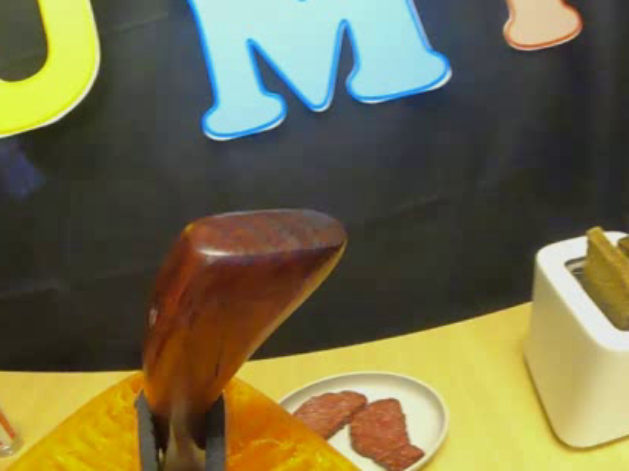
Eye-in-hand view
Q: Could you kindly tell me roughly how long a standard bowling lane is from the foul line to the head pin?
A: About 18 metres (60 feet)
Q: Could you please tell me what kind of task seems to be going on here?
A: Preparing food
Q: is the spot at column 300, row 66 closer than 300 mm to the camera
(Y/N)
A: N
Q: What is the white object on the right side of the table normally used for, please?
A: Toasting bread
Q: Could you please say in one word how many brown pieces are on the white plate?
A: Two
